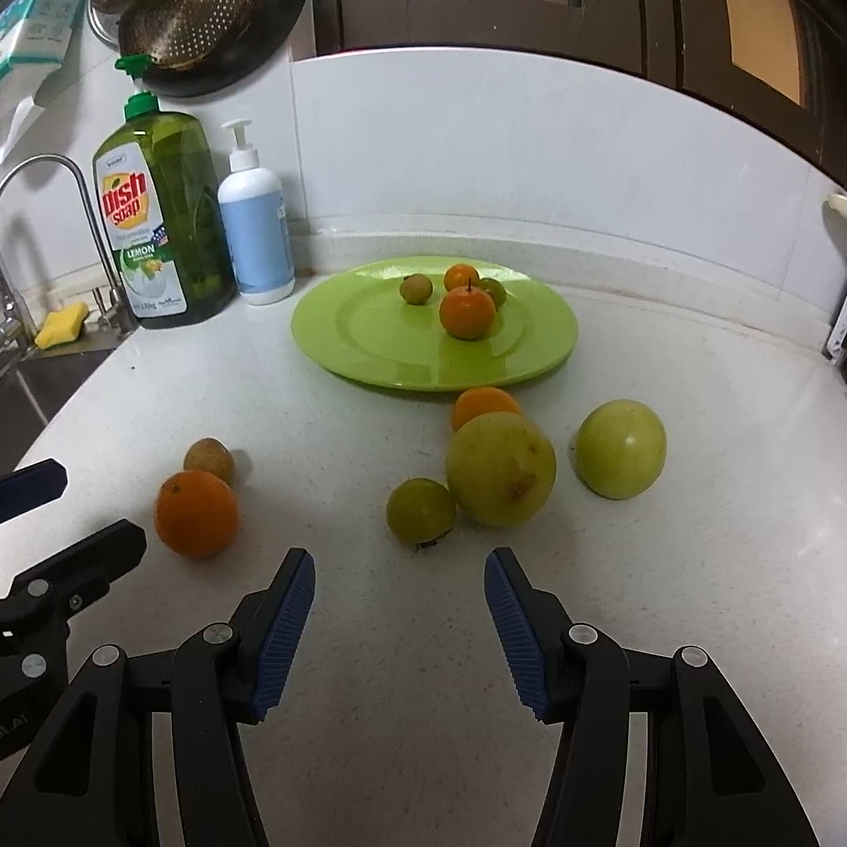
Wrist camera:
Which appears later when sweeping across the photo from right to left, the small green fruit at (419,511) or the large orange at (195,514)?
The large orange
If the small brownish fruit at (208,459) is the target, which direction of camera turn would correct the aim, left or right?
Left
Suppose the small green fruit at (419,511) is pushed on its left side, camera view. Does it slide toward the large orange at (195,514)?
No
